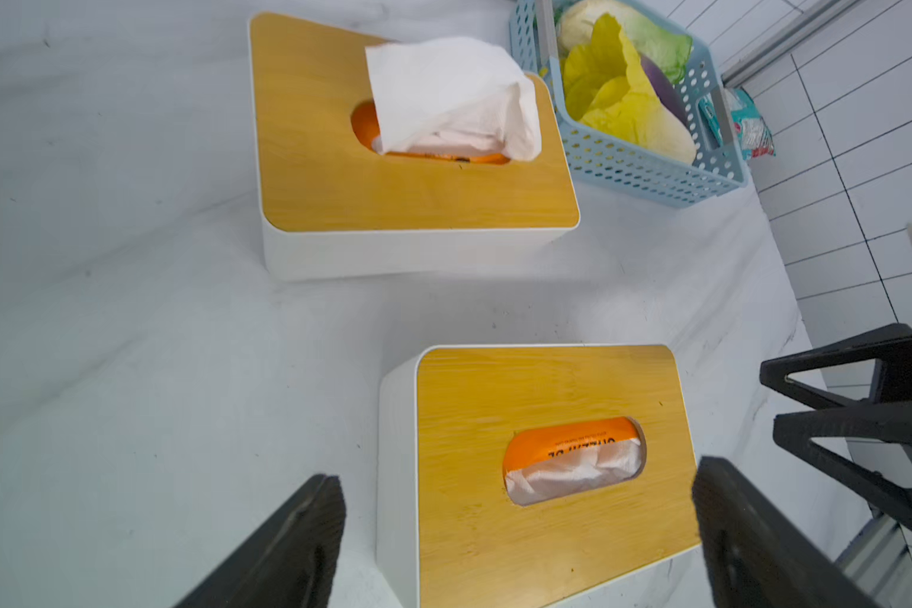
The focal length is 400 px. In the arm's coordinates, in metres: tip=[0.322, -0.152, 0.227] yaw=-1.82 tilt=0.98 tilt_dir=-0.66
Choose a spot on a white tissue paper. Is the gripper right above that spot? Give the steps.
White tissue paper: pixel (455, 95)
Spot straight below the gripper: (333, 458)
Error right in the picture ≈ 0.010 m
Error up in the picture ≈ 0.169 m
Picture right, in the arm's axes = (cos(yaw), sin(yaw)) = (cos(-1.82), sin(-1.82)) = (-0.247, -0.969)
Picture up, in the arm's axes = (-sin(yaw), cos(yaw)) = (0.969, -0.247)
Move = error right × picture right + error up × picture up = 0.010 × (-0.247, -0.969) + 0.169 × (0.969, -0.247) = (0.161, -0.051) m
Goal = tip + move = (0.322, -0.152) + (0.161, -0.051) = (0.483, -0.203) m
Length of the move = √(0.161² + (-0.051)²) = 0.169 m
Lined up (within 0.02 m)? 0.169 ≥ 0.02, so no
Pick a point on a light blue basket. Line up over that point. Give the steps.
Light blue basket: pixel (609, 162)
Spot straight below the gripper: (333, 458)
Error right in the picture ≈ 0.221 m
Error up in the picture ≈ 0.259 m
Picture right, in the arm's axes = (cos(yaw), sin(yaw)) = (cos(-1.82), sin(-1.82)) = (-0.247, -0.969)
Picture up, in the arm's axes = (-sin(yaw), cos(yaw)) = (0.969, -0.247)
Move = error right × picture right + error up × picture up = 0.221 × (-0.247, -0.969) + 0.259 × (0.969, -0.247) = (0.196, -0.278) m
Goal = tip + move = (0.322, -0.152) + (0.196, -0.278) = (0.518, -0.430) m
Length of the move = √(0.196² + (-0.278)²) = 0.340 m
Lined up to begin with (within 0.02 m)? 0.340 ≥ 0.02, so no
